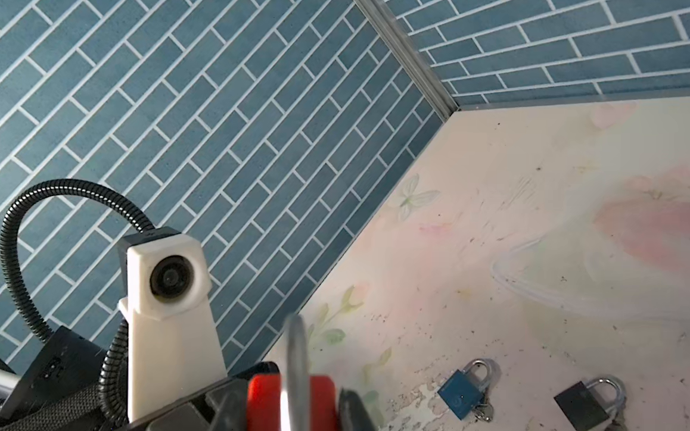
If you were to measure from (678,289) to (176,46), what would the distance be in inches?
28.43

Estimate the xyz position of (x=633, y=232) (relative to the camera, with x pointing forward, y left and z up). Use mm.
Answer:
(480, -301, -13)

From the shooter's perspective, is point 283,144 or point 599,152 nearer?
point 599,152

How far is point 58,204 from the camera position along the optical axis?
0.610 meters

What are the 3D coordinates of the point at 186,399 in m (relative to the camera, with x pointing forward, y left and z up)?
(0.189, 0.076, -0.082)

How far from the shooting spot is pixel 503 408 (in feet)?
1.472

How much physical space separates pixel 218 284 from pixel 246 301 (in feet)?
0.219

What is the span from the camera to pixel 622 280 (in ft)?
1.491

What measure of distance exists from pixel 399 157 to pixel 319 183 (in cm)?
19.9

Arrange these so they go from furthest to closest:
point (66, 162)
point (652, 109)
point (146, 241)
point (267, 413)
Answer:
point (66, 162) > point (652, 109) > point (146, 241) > point (267, 413)

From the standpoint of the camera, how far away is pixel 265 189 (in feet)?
2.554

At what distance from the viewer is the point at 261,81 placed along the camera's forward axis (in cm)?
73.8

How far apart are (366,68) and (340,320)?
0.478 m

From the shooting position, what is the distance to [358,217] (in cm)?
88.5

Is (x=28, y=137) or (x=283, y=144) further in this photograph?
(x=283, y=144)

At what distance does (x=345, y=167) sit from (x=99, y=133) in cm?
47.7

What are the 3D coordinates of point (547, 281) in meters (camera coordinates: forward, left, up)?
(0.507, -0.226, -0.068)

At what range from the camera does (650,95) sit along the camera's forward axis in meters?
0.594

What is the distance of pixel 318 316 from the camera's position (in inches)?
29.08

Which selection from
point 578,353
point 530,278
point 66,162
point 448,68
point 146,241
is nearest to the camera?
point 146,241

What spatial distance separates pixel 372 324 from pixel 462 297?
14.4 cm

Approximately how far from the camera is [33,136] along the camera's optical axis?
1.884ft

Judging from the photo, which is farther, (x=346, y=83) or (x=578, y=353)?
(x=346, y=83)
